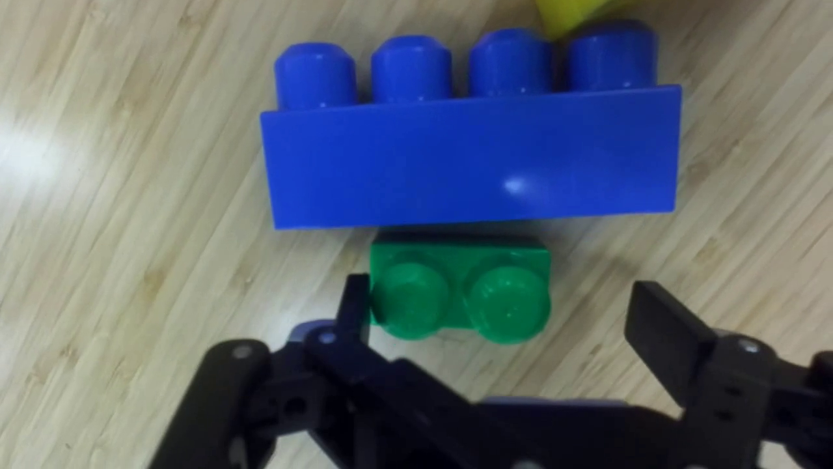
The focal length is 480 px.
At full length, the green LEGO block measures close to 5.5 centimeters.
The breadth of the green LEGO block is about 3.0 centimeters.
